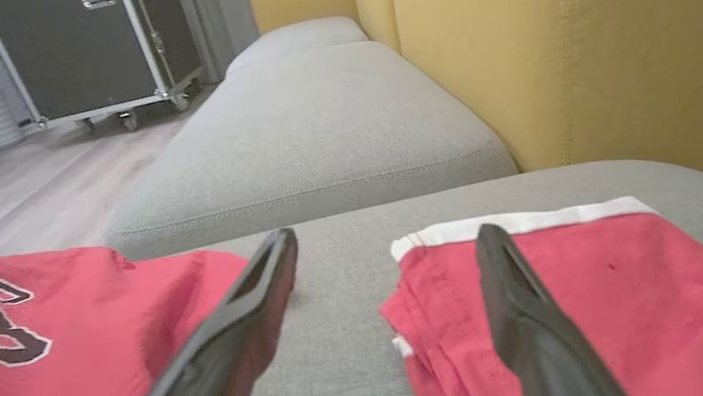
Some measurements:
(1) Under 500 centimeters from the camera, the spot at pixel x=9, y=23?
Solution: yes
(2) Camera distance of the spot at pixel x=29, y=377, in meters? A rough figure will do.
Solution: 0.26 meters
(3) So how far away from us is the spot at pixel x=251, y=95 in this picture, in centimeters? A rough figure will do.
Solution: 98 centimeters
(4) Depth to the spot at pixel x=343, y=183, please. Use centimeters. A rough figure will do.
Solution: 56 centimeters
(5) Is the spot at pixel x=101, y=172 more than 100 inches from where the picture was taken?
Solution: no
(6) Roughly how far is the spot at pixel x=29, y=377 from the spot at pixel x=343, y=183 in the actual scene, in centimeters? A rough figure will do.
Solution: 37 centimeters
